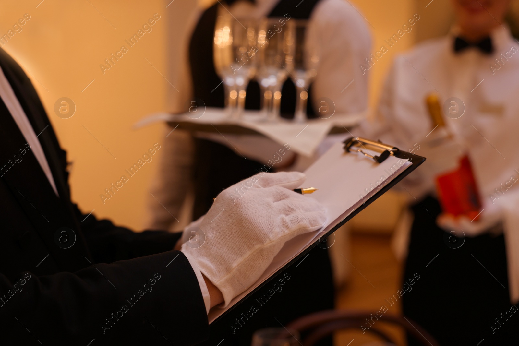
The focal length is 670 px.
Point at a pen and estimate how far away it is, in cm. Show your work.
Location: (299, 191)
Endpoints: (212, 198), (318, 189)
Span in pixels = sqrt((318 - 212)^2 + (198 - 189)^2) = 106 px
Real span: about 13.9 cm
Depth = focal length * real span / span in pixels = 670 * 13.9 / 106 = 87.9 cm
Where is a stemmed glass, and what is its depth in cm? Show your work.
Location: (235, 59)
Endpoints: (232, 16), (236, 117)
Span in pixels = sqrt((236 - 232)^2 + (117 - 16)^2) = 101 px
Real span: about 19.4 cm
Depth = focal length * real span / span in pixels = 670 * 19.4 / 101 = 128.7 cm
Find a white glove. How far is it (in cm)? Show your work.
Location: (251, 229)
Endpoints: (201, 271), (305, 178)
Span in pixels = sqrt((305 - 201)^2 + (271 - 178)^2) = 140 px
Real span: about 17.3 cm
Depth = focal length * real span / span in pixels = 670 * 17.3 / 140 = 82.8 cm
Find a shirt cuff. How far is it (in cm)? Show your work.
Location: (200, 282)
Endpoints: (184, 252), (209, 313)
Span in pixels = sqrt((209 - 184)^2 + (313 - 252)^2) = 66 px
Real span: about 8.1 cm
Depth = focal length * real span / span in pixels = 670 * 8.1 / 66 = 82.2 cm
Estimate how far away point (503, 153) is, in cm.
166.2
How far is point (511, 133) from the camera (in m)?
1.648
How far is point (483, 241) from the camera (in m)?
1.658
